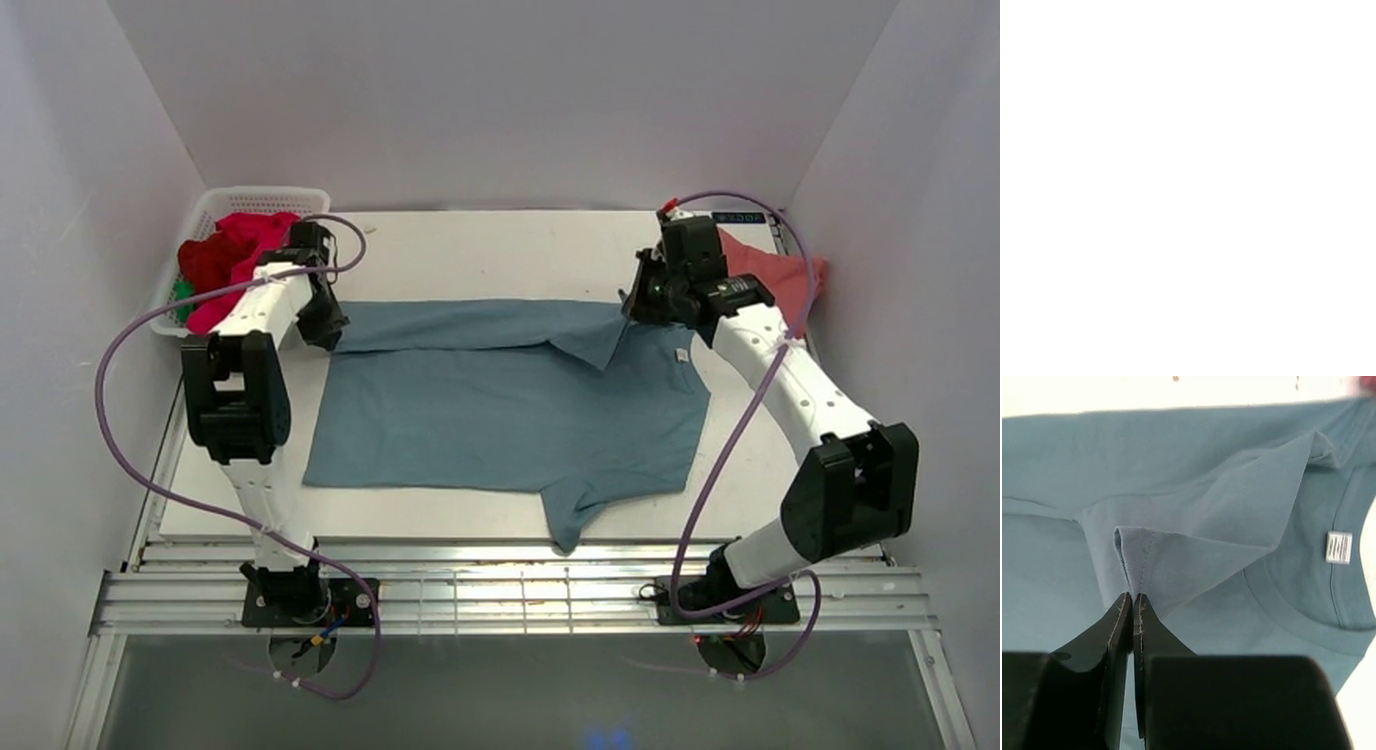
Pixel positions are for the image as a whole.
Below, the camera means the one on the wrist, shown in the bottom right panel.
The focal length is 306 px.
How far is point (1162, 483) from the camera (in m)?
0.31
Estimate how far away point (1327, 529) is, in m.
0.27
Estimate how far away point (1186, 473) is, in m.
0.30
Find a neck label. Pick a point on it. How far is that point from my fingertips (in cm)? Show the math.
Where the fingertips would meet: pixel (1133, 601), depth ≈ 14.9 cm
Neck label: pixel (1339, 547), depth ≈ 26.0 cm
Ahead = object depth − fingertip depth = 26.0 − 14.9 = 11.1 cm
Right of the fingertips ≈ 17.2 cm
Down from the fingertips ≈ -3.4 cm
Total distance = √(ahead² + right² + down²) = √(11.1² + 17.2² + (-3.4)²) = 20.8 cm
